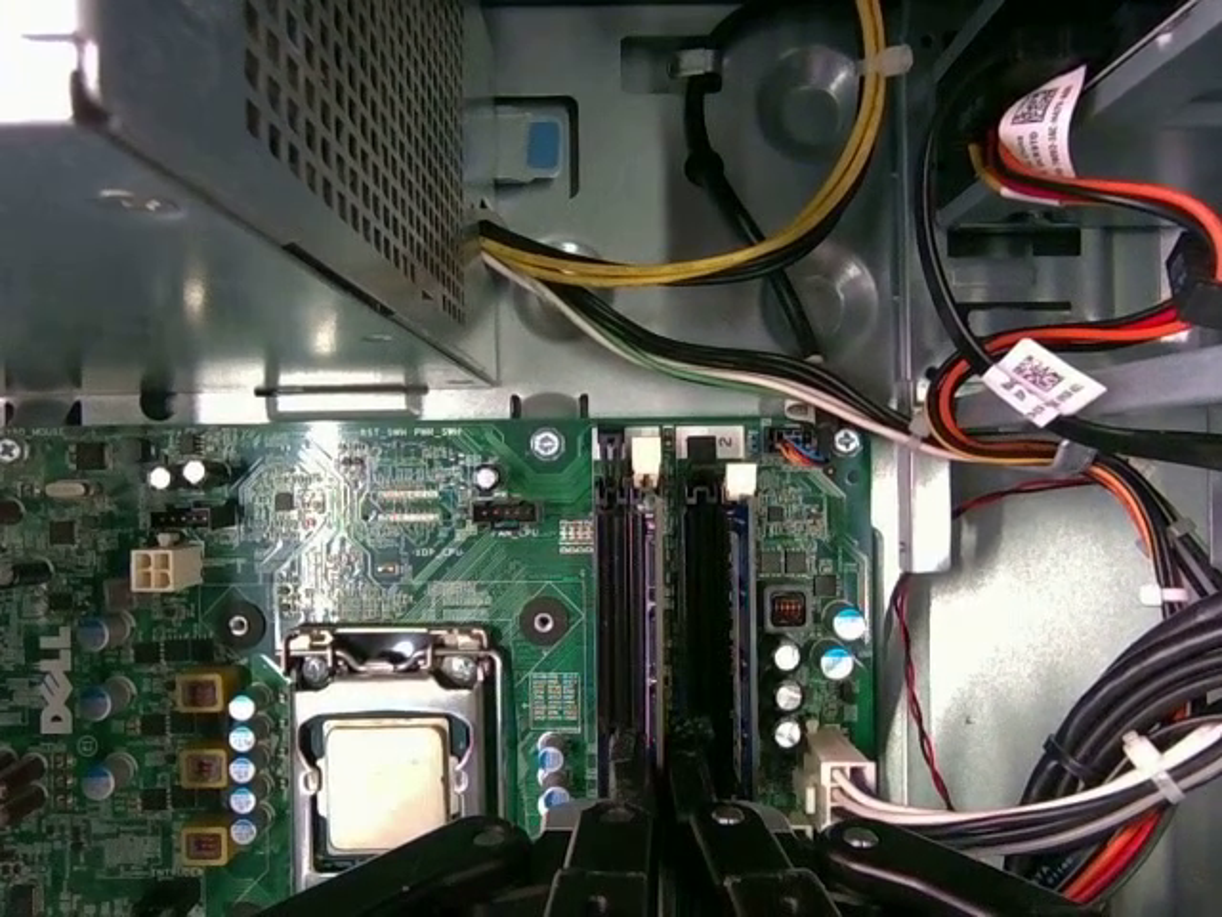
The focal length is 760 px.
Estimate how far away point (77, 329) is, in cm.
10.9
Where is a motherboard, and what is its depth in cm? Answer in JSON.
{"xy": [298, 644], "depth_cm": 18.2}
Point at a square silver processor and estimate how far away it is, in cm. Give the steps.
Location: (384, 793)
Opposite edges: (321, 787), (449, 787)
Size in pixels = 449 - 321 = 128 px
True size ≈ 3.1 cm
Distance = focal length × true size / size in pixels = 760 × 3.1 / 128 = 18.4 cm
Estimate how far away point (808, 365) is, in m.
0.181
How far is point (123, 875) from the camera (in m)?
0.184
